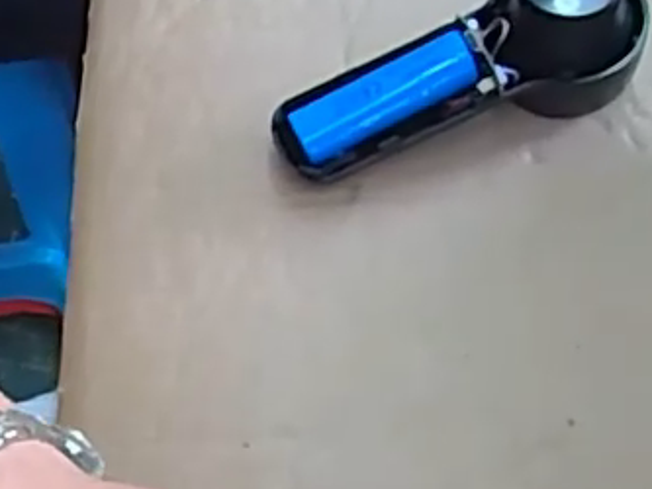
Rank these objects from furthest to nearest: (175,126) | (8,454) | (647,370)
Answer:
1. (175,126)
2. (647,370)
3. (8,454)

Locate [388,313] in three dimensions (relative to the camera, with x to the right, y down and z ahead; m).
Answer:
(0.023, 0.025, 0.417)

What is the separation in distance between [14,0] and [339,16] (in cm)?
32.3

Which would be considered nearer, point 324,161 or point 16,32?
point 324,161

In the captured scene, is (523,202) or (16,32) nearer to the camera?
(523,202)

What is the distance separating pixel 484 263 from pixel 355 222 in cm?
5.2

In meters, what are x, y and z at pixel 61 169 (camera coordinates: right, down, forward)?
(-0.219, -0.062, 0.937)

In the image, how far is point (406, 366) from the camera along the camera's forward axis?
0.407m

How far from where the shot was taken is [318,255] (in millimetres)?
429

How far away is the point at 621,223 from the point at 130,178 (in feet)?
0.625

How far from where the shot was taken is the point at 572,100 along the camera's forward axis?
45.1 centimetres

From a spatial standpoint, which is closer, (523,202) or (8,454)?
(8,454)

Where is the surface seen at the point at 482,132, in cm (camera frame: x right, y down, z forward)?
(6.3, -4.5, 45.5)

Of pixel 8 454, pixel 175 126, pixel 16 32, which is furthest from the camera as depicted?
pixel 16 32

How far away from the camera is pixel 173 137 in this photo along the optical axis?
450mm

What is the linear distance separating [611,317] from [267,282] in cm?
12.7

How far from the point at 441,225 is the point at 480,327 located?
4.5cm

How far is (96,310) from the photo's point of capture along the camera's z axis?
412mm

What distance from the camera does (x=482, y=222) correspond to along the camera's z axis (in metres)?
0.438

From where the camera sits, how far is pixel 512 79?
436 mm

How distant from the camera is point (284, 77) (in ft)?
1.537

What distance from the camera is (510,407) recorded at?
1.306 feet

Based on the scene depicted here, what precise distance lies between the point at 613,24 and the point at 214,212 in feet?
0.541
